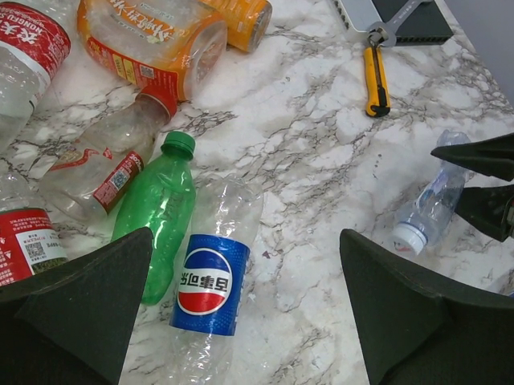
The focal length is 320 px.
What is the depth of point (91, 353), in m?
0.096
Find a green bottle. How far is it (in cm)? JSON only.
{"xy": [157, 204], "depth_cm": 26.1}
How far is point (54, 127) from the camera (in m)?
0.308
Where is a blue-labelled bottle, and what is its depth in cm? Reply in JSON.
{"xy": [423, 220], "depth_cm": 30.6}
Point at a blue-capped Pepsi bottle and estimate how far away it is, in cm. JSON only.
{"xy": [227, 212], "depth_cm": 28.4}
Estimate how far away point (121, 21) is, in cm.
32.5
